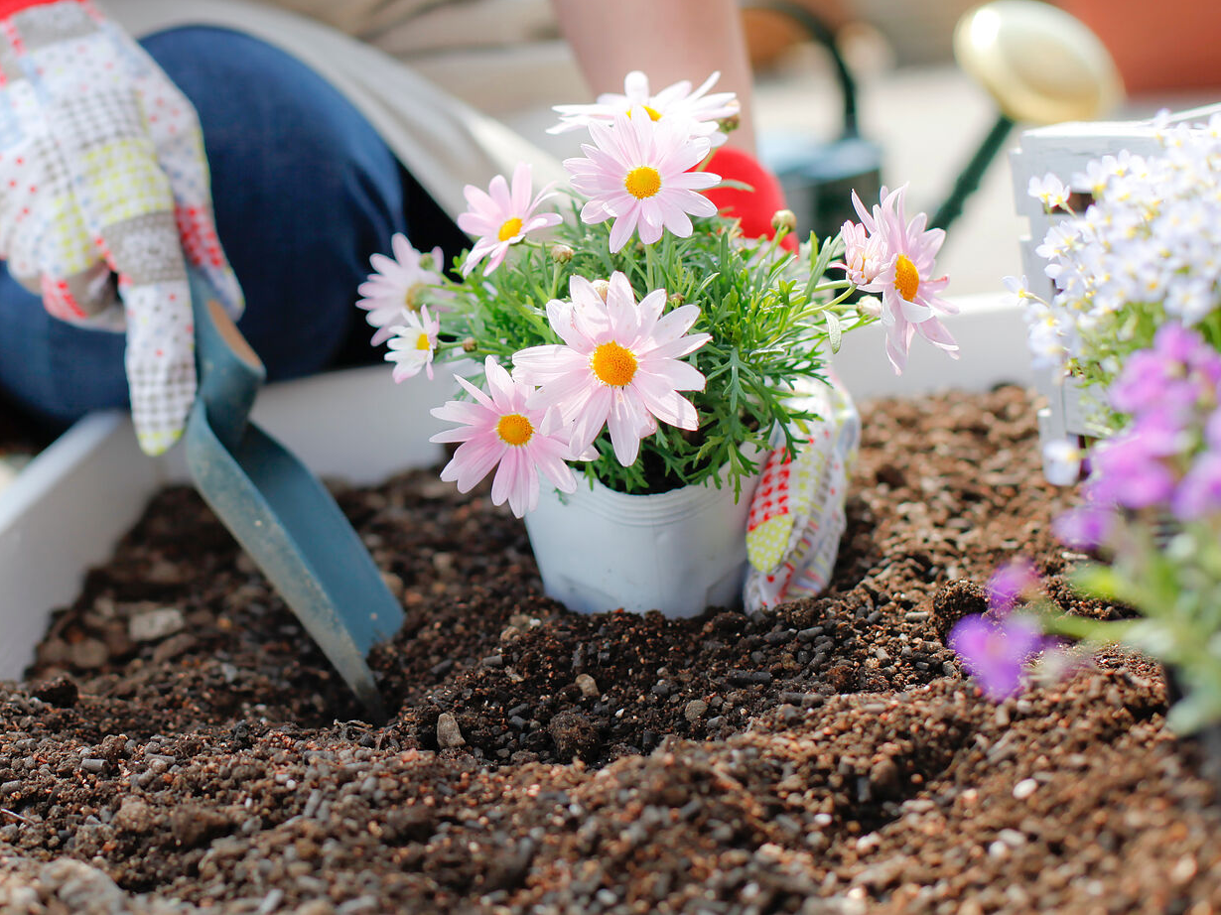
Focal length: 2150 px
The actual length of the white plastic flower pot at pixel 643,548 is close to 7.8 cm.
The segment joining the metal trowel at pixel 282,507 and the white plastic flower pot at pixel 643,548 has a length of 15.8 cm.
